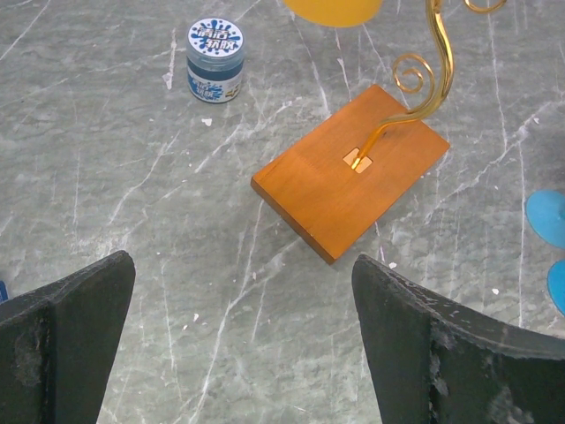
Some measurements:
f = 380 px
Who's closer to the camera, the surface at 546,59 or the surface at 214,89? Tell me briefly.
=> Pretty sure it's the surface at 214,89.
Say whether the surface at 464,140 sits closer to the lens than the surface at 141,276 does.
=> No.
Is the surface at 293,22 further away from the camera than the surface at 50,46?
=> Yes.
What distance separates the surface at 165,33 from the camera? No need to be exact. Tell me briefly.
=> Roughly 485 millimeters.
